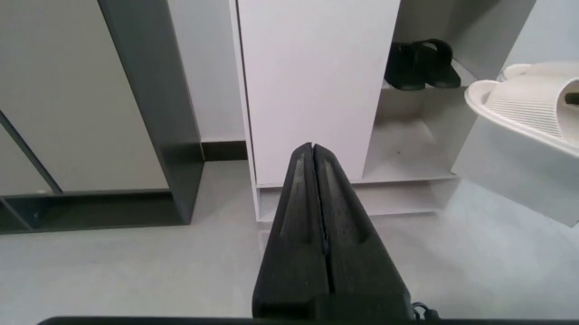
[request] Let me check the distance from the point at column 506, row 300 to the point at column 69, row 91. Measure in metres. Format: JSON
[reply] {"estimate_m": 0.788}
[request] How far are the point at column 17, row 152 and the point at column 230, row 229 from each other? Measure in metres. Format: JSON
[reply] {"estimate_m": 0.381}
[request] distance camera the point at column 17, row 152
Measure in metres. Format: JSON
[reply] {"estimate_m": 0.465}
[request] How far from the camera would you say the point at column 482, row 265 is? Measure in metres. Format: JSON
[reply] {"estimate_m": 0.555}
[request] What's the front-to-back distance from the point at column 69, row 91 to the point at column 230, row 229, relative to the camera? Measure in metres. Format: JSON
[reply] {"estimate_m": 0.201}
